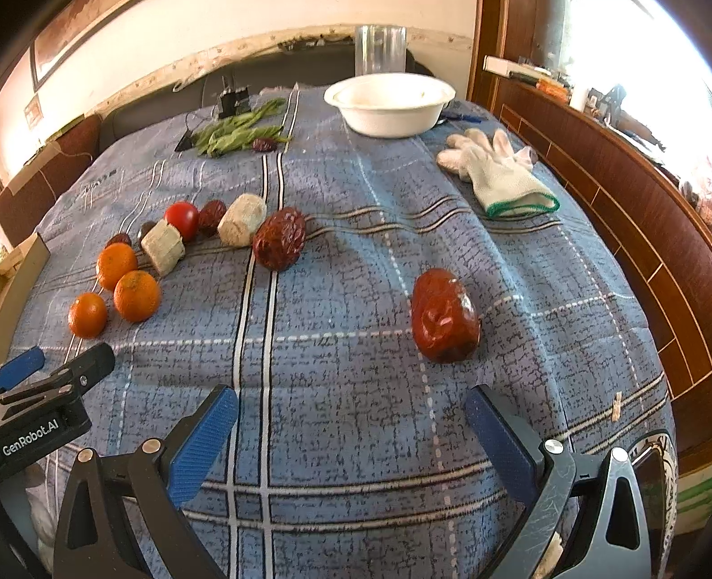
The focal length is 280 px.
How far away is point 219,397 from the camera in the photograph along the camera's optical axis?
90mm

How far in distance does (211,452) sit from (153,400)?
0.188 feet

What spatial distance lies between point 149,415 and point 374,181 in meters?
0.218

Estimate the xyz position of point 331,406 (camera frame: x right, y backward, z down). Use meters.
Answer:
(-0.010, -0.107, 0.048)

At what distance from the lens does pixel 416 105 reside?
0.219m

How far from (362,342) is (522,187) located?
6.83 inches

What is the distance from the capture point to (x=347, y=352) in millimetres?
122

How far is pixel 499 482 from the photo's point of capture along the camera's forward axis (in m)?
0.081

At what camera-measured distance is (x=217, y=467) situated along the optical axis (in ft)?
0.286

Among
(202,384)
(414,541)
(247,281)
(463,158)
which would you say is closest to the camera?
(414,541)

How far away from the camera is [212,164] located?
240 mm

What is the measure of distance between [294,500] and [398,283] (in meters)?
0.115

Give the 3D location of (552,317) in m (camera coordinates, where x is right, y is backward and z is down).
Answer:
(0.113, -0.129, 0.014)

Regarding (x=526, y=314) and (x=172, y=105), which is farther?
(x=172, y=105)

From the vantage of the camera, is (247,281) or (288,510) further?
(247,281)

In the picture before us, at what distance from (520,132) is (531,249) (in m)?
0.722

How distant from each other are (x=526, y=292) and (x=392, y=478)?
12.4 cm

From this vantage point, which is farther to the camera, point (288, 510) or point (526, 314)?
point (526, 314)

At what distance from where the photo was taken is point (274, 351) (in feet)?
0.401

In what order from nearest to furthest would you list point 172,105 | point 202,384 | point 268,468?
point 268,468
point 202,384
point 172,105

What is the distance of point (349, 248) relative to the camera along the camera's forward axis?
0.161 metres

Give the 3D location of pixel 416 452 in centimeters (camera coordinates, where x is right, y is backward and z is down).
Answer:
(2.4, -9.3, 6.4)

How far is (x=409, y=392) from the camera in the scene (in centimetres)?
11.0
